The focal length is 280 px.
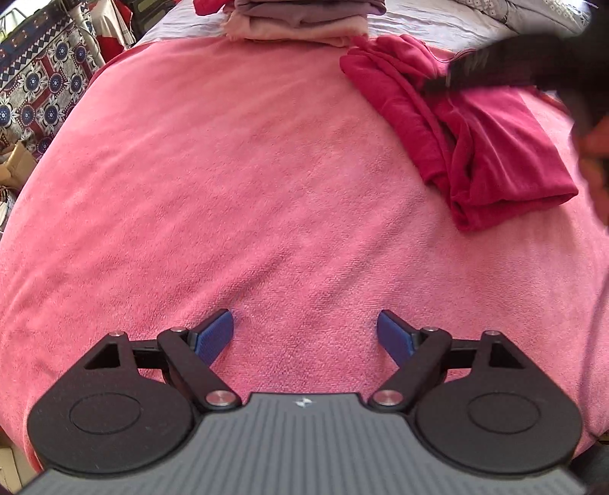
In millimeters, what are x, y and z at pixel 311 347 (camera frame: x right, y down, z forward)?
(3, 55, 151)

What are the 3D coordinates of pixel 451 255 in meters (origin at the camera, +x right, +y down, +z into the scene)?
(0.102, 0.005, 0.182)

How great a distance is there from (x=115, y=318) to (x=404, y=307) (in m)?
0.181

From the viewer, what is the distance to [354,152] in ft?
0.707

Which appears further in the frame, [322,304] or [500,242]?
[500,242]

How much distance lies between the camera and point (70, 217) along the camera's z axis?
171 mm

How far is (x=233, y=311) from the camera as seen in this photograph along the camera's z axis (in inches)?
6.14

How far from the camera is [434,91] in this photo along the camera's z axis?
0.521 feet

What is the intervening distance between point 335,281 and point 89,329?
0.166m

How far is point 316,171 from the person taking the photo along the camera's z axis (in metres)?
0.205

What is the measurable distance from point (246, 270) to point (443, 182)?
0.516 ft

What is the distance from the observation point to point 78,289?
0.151 m

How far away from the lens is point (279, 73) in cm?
25.8

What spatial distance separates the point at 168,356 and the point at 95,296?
0.122m

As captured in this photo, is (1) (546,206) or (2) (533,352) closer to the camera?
(2) (533,352)

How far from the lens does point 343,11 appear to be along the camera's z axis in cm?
25.2

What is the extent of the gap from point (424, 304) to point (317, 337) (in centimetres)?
7.0

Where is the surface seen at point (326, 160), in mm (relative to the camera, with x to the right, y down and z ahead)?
(15, -67, 210)

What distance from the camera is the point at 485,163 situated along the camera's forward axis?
7.14 inches

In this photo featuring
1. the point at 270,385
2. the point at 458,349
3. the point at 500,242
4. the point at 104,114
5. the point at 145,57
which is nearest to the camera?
the point at 458,349

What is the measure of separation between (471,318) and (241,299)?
5.85 inches

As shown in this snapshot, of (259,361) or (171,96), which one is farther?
(171,96)

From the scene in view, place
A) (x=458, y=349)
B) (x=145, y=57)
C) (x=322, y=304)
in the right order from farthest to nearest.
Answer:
(x=145, y=57)
(x=322, y=304)
(x=458, y=349)
